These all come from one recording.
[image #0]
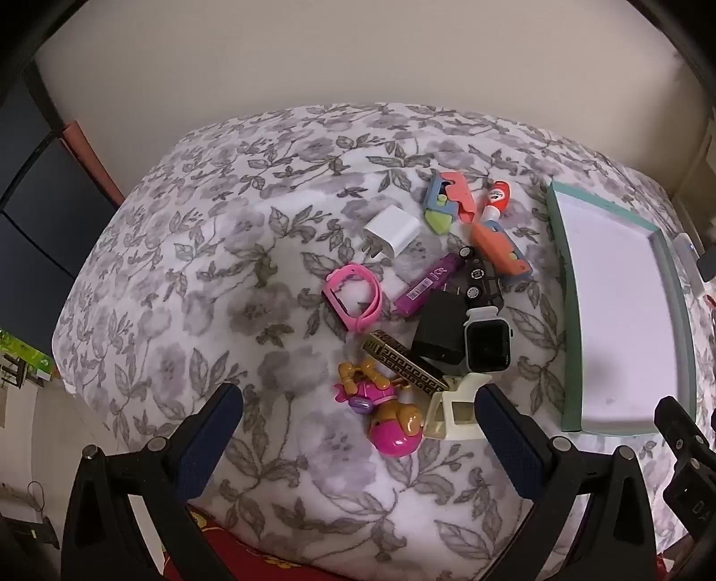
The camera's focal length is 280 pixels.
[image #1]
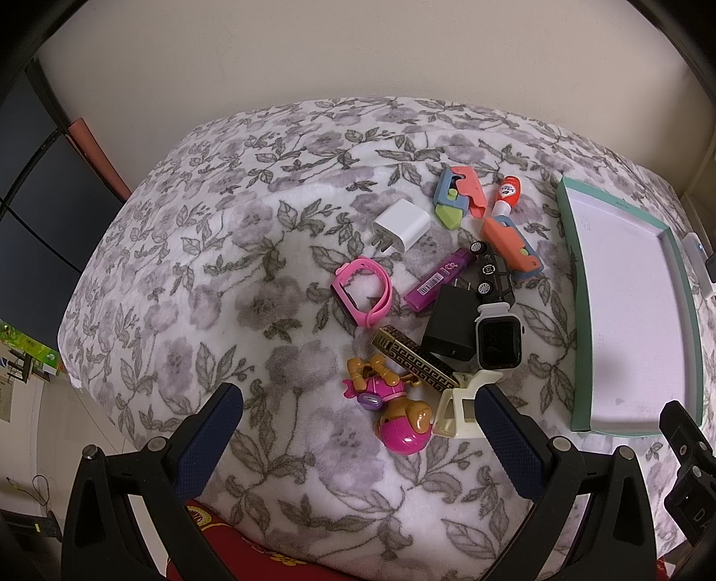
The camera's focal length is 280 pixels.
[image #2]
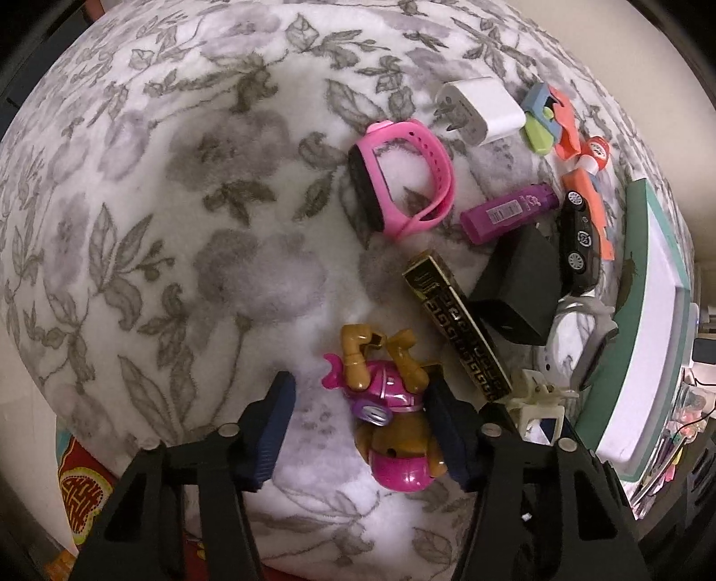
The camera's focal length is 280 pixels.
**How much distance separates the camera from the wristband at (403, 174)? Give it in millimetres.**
131 mm

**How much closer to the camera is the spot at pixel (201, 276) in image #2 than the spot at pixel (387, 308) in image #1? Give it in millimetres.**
115 mm

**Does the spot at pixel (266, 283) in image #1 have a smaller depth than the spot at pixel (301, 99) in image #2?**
no

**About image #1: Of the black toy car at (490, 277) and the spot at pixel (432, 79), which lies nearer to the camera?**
the black toy car at (490, 277)

